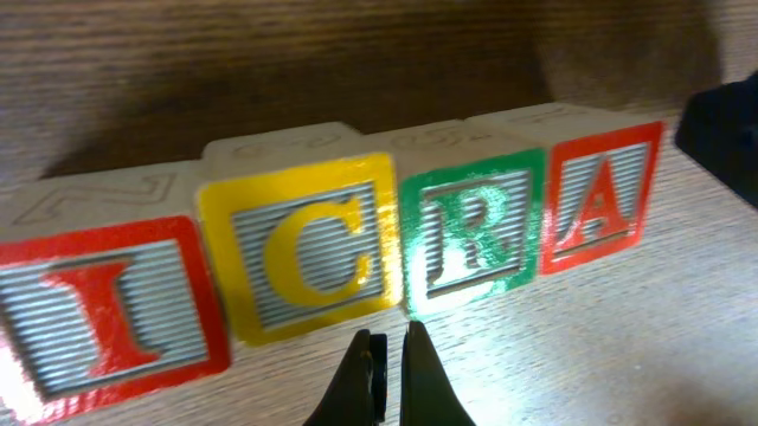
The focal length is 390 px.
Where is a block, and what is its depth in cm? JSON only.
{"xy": [114, 331], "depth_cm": 5.6}
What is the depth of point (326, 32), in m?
0.079
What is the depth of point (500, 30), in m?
0.092
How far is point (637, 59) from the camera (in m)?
0.110
